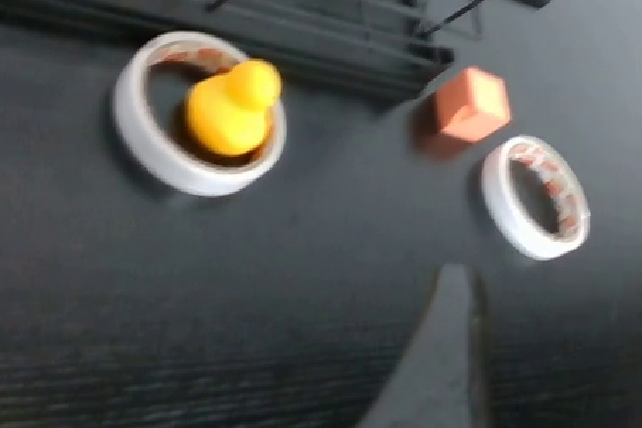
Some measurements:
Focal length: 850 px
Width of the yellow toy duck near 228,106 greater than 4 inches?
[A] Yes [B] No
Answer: B
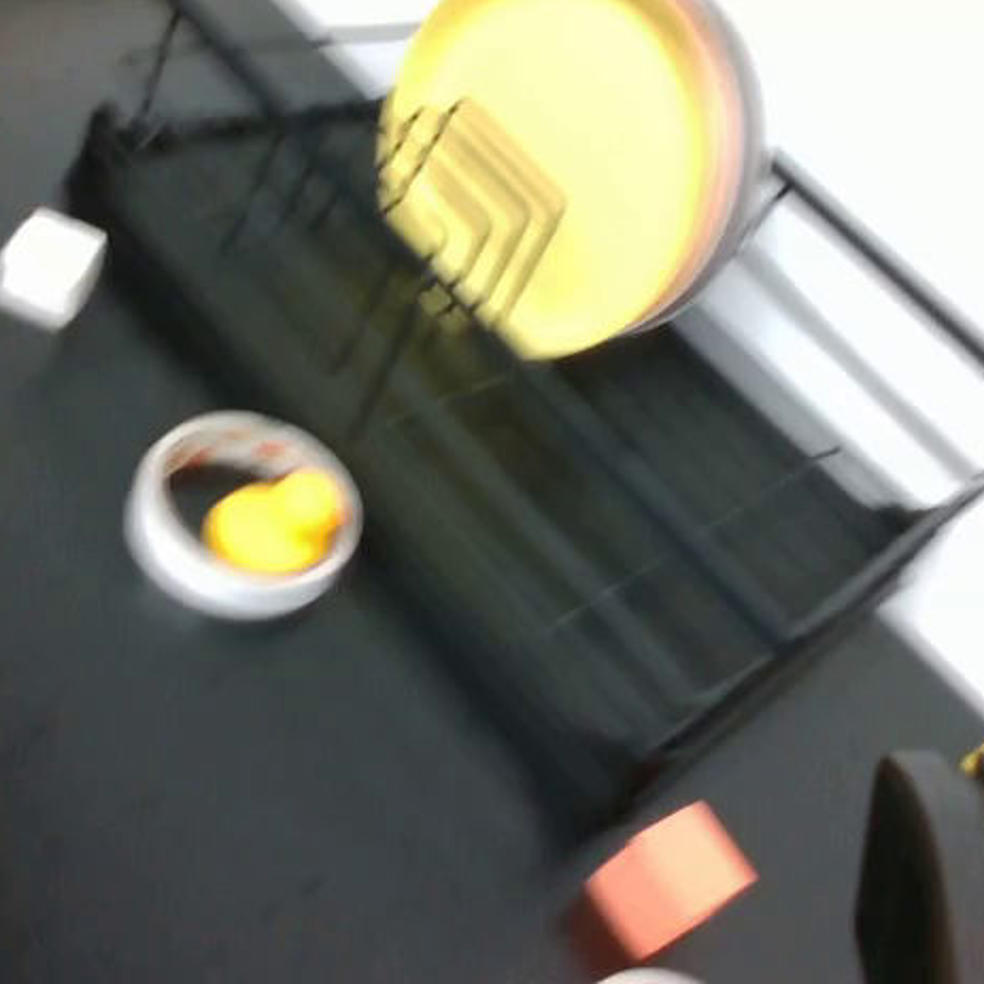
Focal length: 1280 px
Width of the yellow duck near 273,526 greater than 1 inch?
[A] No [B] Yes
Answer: B
